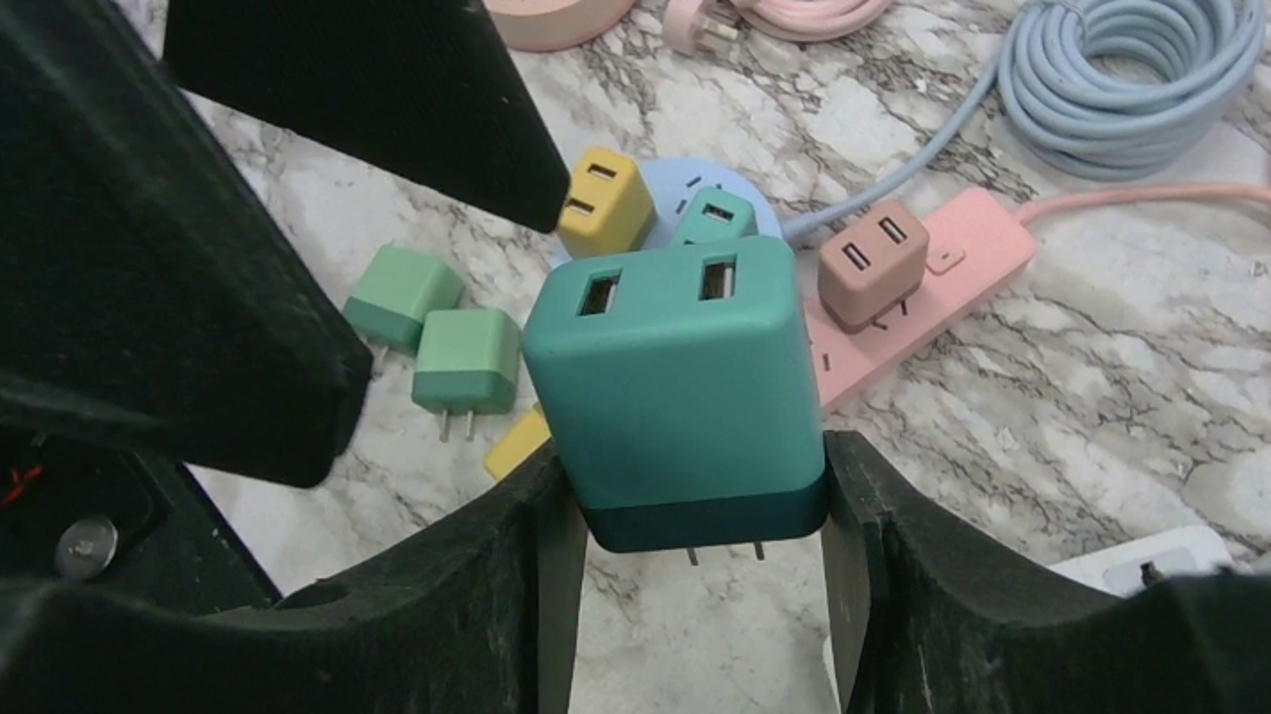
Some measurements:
Input: Relative position in the image: is the white power strip at 1125,566 right or left of the round blue socket hub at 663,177?
Output: right
Input: Fingers open to 1.6 centimetres. Is the teal plug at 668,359 narrow enough for them? (yes/no)
Output: No
Input: Answer up or down. In the frame, which way is the white power strip at 1125,566 from the teal plug?
Output: down
Input: When the round blue socket hub is moved over to the teal plug, does it end up farther from the camera or closer to it?
Output: closer
